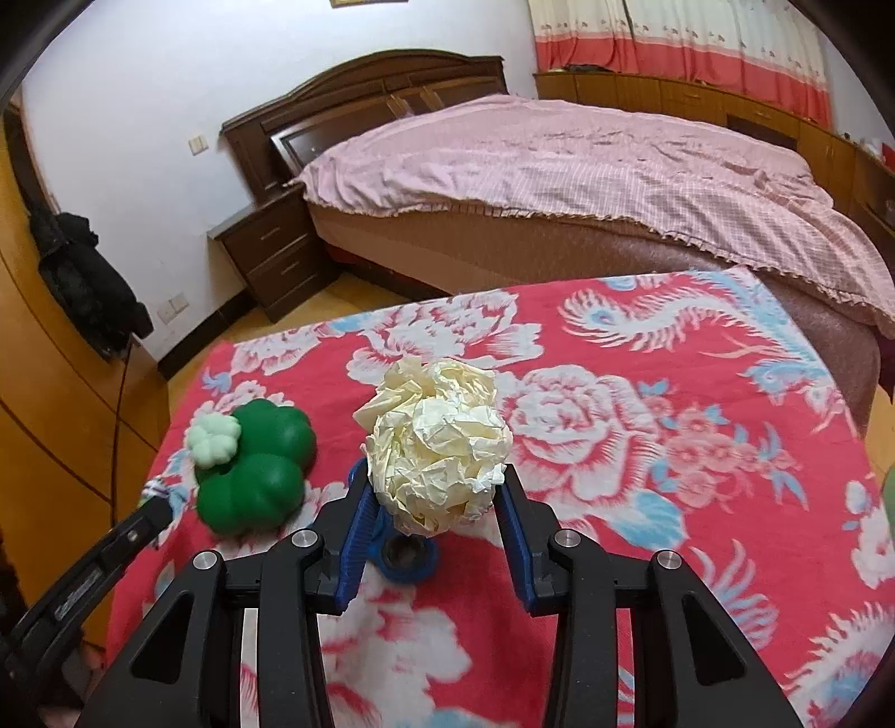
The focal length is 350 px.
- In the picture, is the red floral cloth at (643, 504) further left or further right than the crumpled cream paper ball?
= right
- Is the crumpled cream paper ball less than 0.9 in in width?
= No
